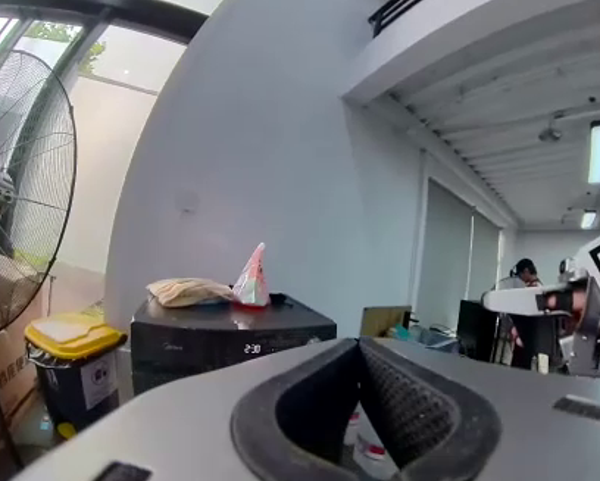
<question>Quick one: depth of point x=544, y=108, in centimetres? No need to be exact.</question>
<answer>101 centimetres</answer>
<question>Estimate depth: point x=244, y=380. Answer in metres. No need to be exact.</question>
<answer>0.08 metres</answer>
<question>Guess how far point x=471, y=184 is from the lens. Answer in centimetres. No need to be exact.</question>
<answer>248 centimetres</answer>
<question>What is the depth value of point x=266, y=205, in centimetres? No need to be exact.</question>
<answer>142 centimetres</answer>
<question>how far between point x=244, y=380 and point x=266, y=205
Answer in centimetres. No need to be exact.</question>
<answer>138 centimetres</answer>
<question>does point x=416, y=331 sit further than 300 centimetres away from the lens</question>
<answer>no</answer>
